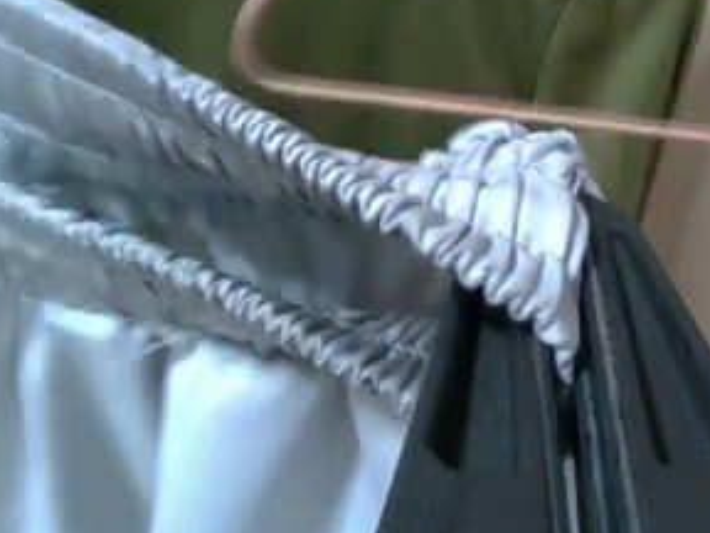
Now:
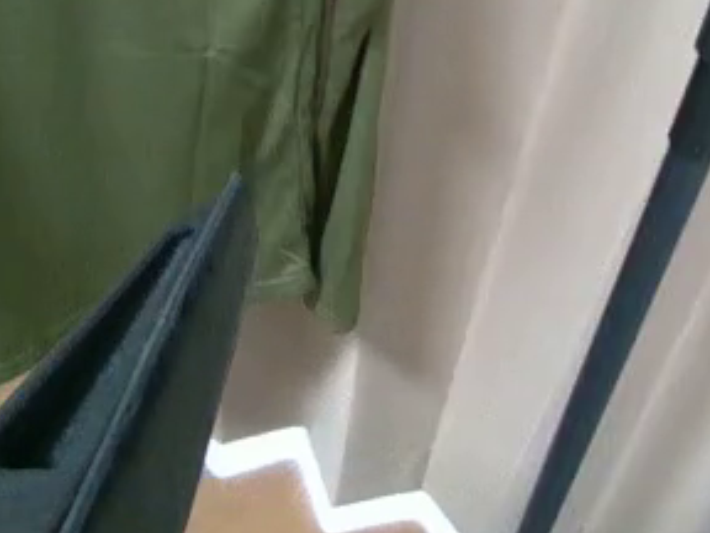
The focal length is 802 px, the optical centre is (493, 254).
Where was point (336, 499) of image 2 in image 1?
out of view
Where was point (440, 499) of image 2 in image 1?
out of view
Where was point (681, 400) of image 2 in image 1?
out of view
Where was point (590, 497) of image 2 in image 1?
out of view
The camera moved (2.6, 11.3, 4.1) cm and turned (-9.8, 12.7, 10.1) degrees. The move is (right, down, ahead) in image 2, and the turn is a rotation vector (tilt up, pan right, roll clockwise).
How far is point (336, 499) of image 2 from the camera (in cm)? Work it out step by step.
In image 1: out of view, so can't triangulate
Depth ≈ 93.5 cm
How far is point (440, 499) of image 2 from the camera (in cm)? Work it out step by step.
In image 1: out of view, so can't triangulate
Depth ≈ 95.0 cm
